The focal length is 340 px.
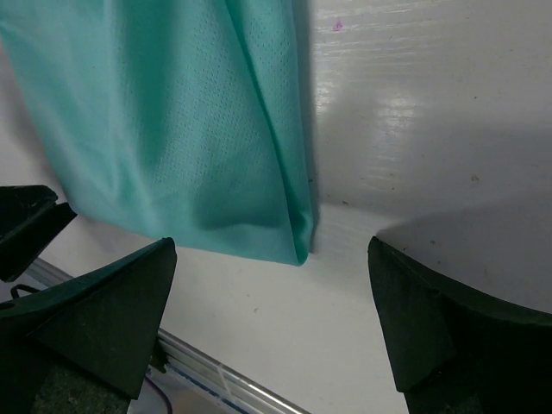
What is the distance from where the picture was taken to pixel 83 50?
16.3cm

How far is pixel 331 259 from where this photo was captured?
0.165m

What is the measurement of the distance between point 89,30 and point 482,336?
7.39 inches

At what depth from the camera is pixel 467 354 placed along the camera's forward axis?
0.069m

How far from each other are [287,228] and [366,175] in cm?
4.4

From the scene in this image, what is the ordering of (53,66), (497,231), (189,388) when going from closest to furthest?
(497,231) → (53,66) → (189,388)

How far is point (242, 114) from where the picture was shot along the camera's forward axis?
12.6 cm

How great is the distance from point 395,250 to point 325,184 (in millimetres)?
39

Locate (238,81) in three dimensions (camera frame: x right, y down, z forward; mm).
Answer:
(-16, -44, 121)

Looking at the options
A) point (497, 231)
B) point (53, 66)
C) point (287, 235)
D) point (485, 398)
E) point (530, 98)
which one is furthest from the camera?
point (53, 66)

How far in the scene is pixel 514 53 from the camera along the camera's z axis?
0.087 meters

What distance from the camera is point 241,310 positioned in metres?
0.245

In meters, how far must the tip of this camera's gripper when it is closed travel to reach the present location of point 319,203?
0.029

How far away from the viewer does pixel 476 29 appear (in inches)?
3.49

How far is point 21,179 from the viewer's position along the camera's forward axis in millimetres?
360

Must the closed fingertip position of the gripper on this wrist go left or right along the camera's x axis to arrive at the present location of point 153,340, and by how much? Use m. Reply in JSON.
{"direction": "left", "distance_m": 0.043}

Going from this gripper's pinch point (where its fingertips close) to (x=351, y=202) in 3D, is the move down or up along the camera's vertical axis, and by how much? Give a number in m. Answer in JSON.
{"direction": "up", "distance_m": 0.020}

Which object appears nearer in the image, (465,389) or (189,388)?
(465,389)

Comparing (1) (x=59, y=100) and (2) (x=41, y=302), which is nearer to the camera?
(2) (x=41, y=302)

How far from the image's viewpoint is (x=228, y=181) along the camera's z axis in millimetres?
144

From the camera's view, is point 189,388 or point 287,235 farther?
point 189,388

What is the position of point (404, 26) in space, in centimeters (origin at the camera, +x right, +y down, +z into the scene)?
(3.5, -5.2, 9.7)

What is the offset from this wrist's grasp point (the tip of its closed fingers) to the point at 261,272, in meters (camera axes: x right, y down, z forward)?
(-0.008, 0.022, 0.055)

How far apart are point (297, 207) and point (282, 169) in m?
0.020

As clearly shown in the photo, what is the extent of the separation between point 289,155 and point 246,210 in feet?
0.111

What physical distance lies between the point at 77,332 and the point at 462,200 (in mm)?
120

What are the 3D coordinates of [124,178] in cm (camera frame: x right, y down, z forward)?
(-7.8, -1.3, 16.6)
